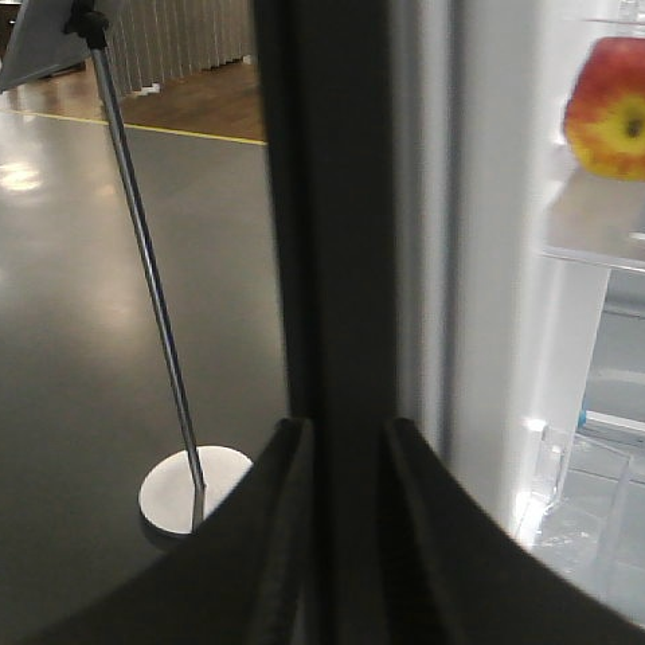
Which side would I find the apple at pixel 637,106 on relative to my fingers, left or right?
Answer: right
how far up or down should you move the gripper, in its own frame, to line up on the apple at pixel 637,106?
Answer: 4.5 cm up
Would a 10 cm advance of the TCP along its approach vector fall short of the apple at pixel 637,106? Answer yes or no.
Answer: yes
